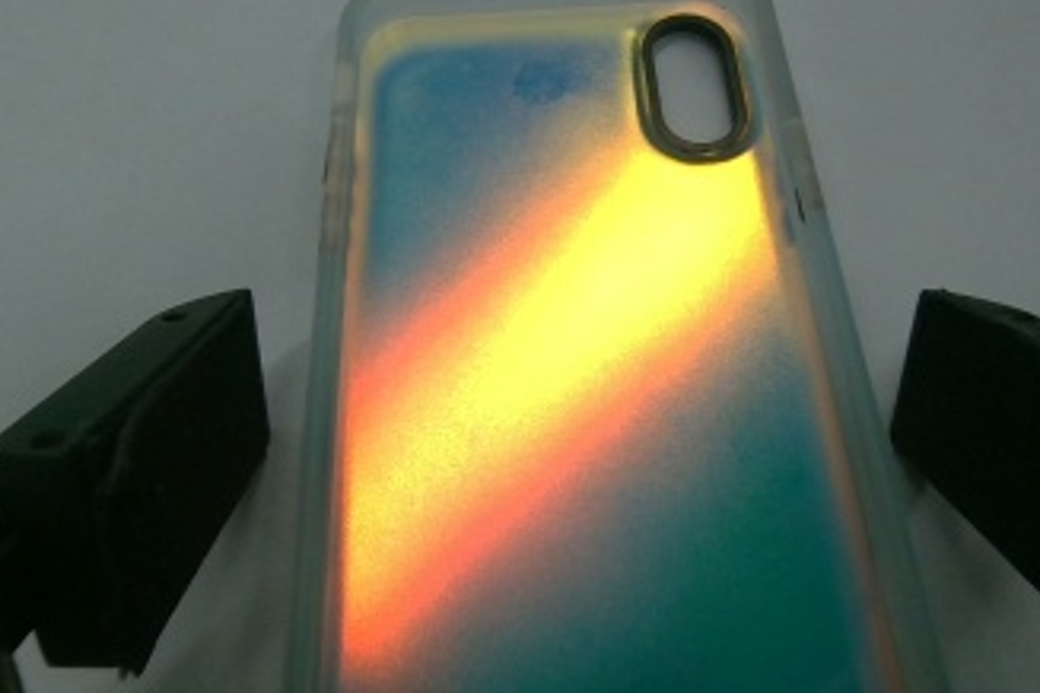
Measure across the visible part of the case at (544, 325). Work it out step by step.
True size ~ 8.1 cm
Opposite edges: (313, 325), (853, 325)
Apparent size = 853 - 313 = 540 px
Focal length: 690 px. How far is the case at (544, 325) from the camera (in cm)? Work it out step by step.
Distance from the camera = focal length * true size / apparent size = 690 * 8.1 / 540 = 10.3 cm
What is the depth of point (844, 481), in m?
0.09
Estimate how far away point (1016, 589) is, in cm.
8.8
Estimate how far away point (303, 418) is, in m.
0.10
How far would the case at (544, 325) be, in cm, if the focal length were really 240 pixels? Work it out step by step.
Distance from the camera = focal length * true size / apparent size = 240 * 8.1 / 540 = 3.6 cm
